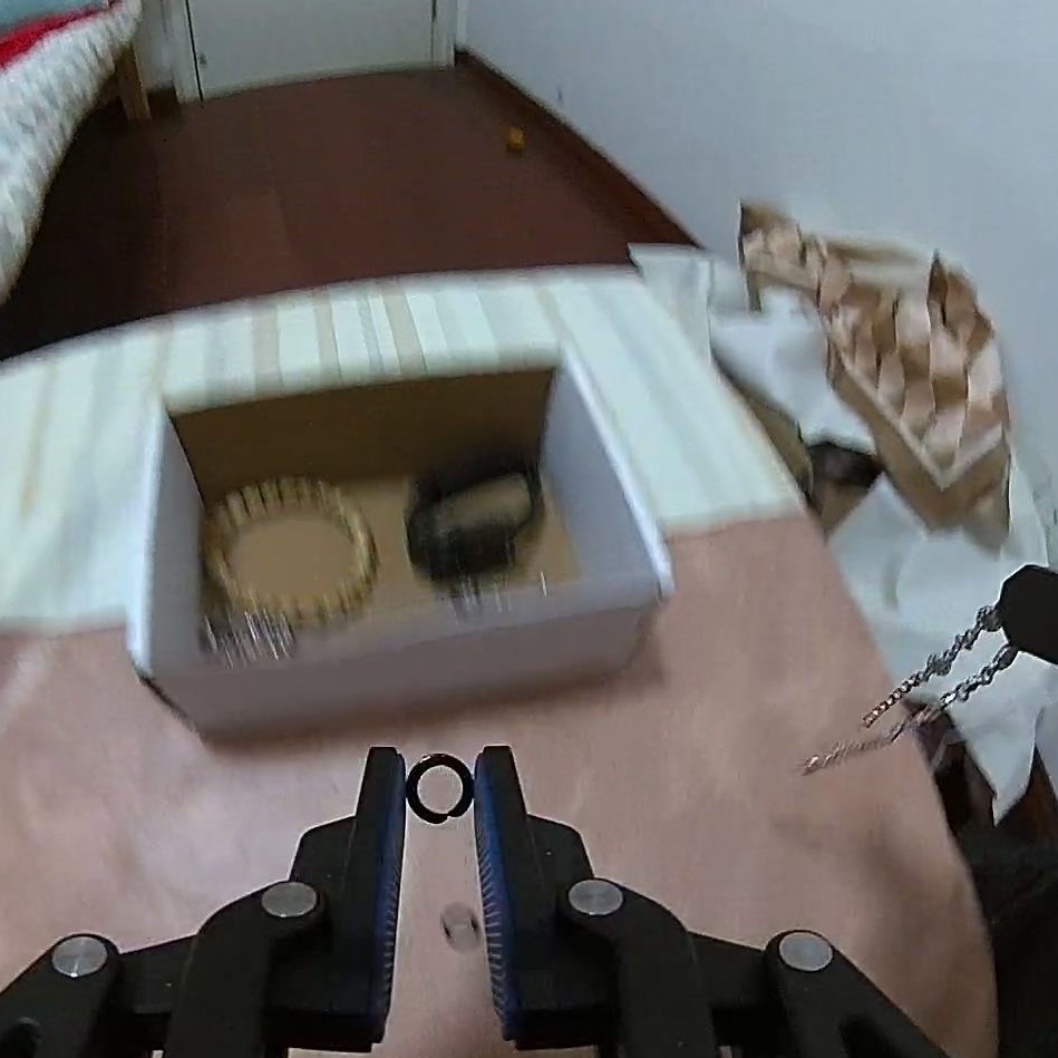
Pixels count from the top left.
* **the small cardboard box - width:** 18.3 centimetres
* **the pink cloth located at (5, 798) observed depth:** 23.9 centimetres
